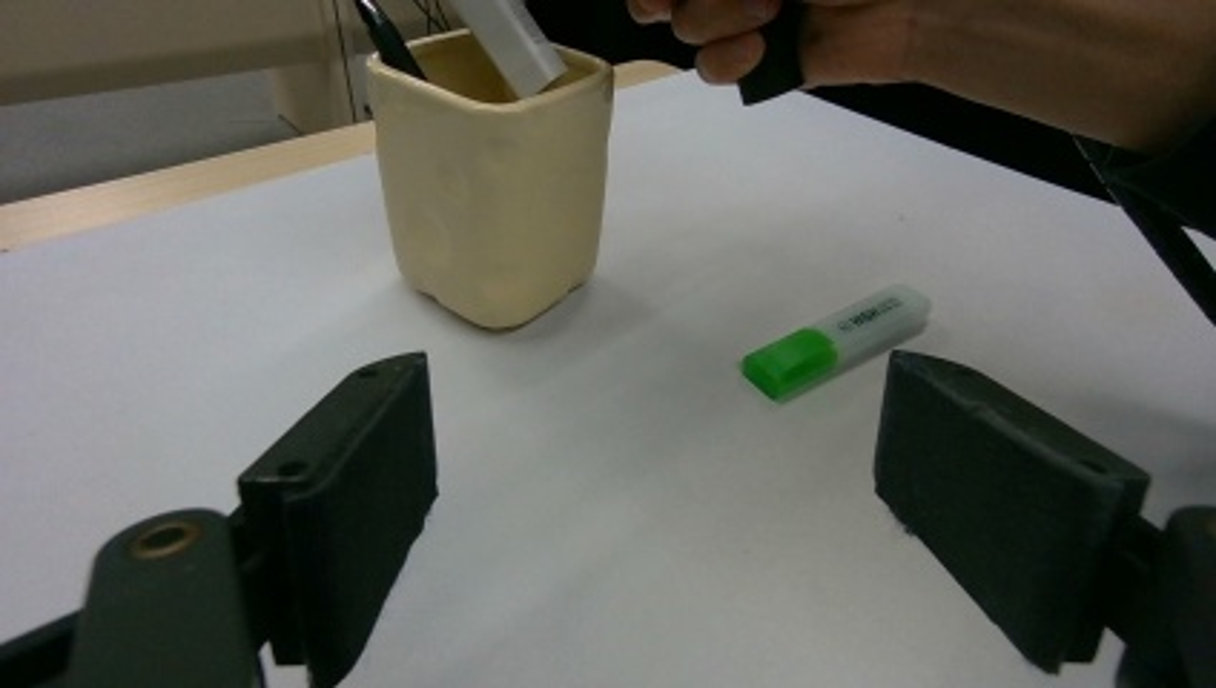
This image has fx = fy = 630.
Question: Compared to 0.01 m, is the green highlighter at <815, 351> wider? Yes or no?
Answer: yes

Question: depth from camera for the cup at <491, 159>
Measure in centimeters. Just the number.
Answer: 24.5

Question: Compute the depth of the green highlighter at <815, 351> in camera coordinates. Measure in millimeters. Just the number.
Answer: 295

